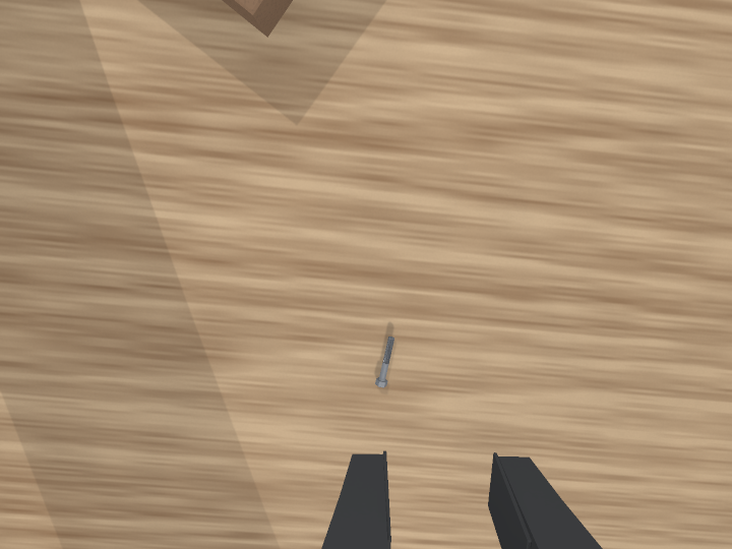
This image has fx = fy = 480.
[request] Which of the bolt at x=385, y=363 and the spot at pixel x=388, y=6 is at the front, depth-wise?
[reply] The spot at pixel x=388, y=6
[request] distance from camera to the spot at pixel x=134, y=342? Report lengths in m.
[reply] 0.214 m
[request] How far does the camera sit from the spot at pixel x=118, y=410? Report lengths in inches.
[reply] 8.7 in
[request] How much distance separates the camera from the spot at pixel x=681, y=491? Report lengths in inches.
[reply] 9.4 in
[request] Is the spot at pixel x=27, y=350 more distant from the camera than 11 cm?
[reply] Yes
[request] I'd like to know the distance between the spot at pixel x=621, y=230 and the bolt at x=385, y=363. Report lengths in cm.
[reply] 11.7 cm
